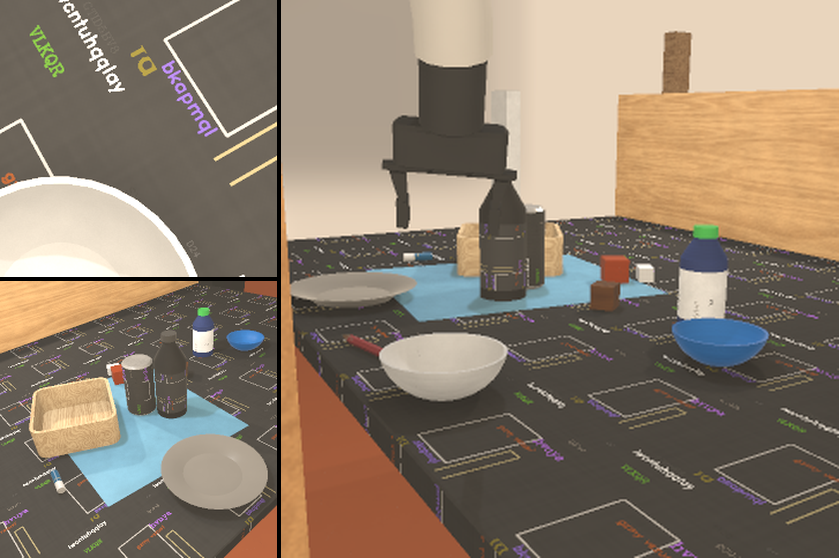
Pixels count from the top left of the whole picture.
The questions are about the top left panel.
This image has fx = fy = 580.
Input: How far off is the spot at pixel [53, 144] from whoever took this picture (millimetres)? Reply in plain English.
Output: From the viewpoint of this photo, the spot at pixel [53, 144] is 285 mm away.
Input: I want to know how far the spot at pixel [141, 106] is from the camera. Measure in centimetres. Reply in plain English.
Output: The distance between the lens and the spot at pixel [141, 106] is 29 cm.
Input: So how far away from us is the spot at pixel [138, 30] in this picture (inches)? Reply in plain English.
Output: Seen from the camera, the spot at pixel [138, 30] lies at a depth of 12 in.
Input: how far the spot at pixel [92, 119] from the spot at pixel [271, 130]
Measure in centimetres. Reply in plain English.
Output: The spot at pixel [92, 119] and the spot at pixel [271, 130] sit about 9 cm from each other.
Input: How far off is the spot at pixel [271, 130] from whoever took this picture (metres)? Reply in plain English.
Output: The depth of the spot at pixel [271, 130] is 0.30 m.
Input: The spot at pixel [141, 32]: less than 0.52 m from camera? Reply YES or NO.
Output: YES
